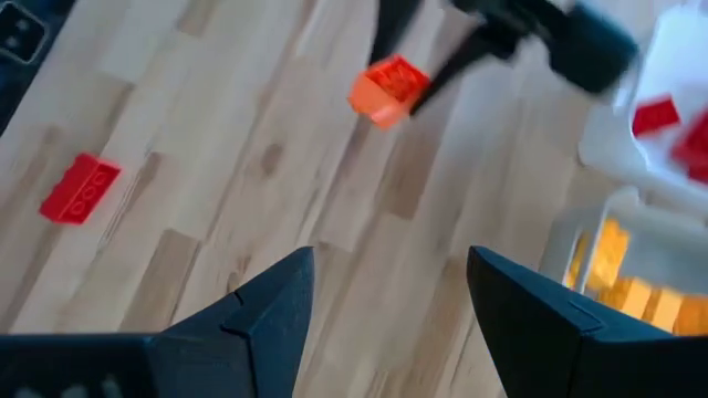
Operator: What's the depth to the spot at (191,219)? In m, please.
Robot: The camera is 0.343 m from the spot at (191,219).
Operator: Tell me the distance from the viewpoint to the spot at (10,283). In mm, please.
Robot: Its depth is about 326 mm.
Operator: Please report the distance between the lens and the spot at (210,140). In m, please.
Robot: It's about 0.354 m away.
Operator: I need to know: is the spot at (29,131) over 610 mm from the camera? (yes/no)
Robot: No
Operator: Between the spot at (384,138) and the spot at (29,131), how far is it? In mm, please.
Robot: The distance is about 347 mm.
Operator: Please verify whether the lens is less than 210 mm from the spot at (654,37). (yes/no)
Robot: No
